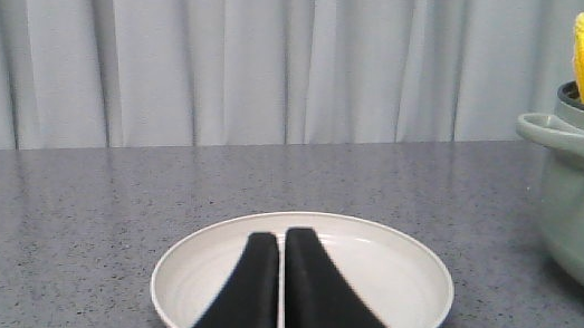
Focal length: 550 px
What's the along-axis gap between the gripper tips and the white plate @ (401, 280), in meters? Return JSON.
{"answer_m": 0.218}
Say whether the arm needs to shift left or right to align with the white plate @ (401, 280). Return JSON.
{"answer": "right"}
